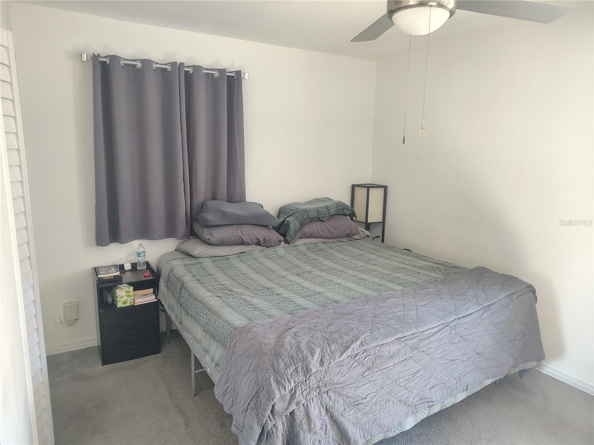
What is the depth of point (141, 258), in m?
3.228
